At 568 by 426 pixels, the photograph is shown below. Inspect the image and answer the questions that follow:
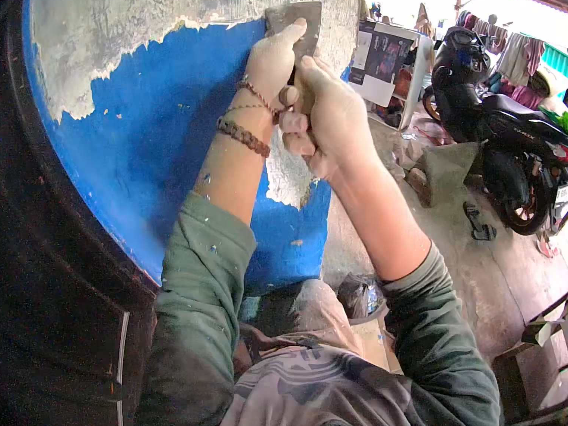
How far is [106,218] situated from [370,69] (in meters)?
1.975

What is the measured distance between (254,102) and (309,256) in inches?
20.97

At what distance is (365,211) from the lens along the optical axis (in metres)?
0.195

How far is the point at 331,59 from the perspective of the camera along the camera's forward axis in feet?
0.872

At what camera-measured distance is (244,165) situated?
0.209 m

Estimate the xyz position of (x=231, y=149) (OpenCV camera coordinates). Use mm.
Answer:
(-49, -57, 199)

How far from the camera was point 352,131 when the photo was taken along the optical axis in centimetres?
15.8

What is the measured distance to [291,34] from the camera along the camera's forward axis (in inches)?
7.36

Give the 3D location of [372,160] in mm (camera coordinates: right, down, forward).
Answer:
(69, -41, 168)

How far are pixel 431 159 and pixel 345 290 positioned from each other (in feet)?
3.364

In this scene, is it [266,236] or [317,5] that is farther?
[266,236]

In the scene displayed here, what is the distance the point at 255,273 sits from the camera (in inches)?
28.75

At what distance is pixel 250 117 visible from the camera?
19.8 cm

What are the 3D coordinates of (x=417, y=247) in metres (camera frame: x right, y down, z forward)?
(0.142, 0.038, 0.214)

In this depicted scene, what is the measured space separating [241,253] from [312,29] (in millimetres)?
262

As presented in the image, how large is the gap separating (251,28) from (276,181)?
0.280m

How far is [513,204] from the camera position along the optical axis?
97.2 centimetres

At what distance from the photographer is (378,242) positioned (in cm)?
21.6

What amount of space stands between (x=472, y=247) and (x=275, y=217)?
3.810ft
